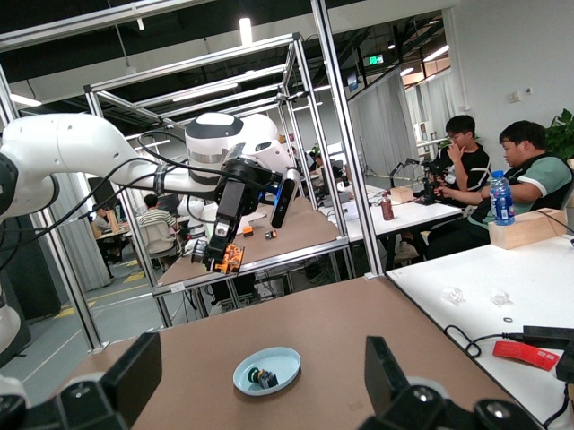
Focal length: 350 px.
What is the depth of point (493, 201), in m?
1.342
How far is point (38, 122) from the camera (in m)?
0.584
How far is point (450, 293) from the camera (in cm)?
110.4
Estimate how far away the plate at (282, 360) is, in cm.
93.2
